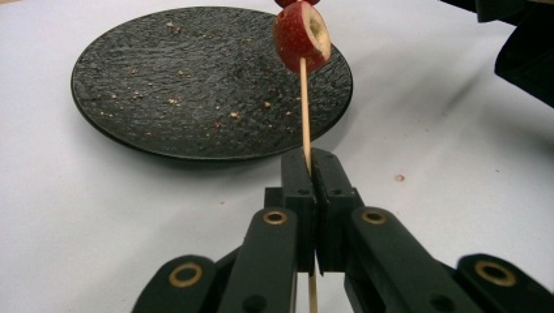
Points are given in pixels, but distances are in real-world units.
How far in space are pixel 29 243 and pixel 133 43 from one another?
16.9cm

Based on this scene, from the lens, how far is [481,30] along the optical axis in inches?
14.72

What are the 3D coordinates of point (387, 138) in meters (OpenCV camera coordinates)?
(0.085, -0.014, 0.218)

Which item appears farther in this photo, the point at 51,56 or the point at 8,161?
the point at 51,56

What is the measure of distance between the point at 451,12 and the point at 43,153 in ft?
1.655

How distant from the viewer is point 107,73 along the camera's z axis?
20.7 centimetres

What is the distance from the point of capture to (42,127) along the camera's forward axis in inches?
7.53

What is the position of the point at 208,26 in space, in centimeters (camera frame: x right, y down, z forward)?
(-6.7, -12.7, 27.5)

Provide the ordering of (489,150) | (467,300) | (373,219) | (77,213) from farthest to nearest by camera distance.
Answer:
(489,150)
(77,213)
(373,219)
(467,300)

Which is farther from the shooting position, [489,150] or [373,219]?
[489,150]

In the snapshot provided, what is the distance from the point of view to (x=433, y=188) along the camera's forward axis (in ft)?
0.618

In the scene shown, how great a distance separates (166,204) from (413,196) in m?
0.153

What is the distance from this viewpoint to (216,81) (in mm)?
228

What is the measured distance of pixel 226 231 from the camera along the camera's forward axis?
0.509ft

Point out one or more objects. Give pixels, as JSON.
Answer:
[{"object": "thin wooden skewer", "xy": [303, 106]}]

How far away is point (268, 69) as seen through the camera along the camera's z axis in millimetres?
245

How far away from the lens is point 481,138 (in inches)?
8.98

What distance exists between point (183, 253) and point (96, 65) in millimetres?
157
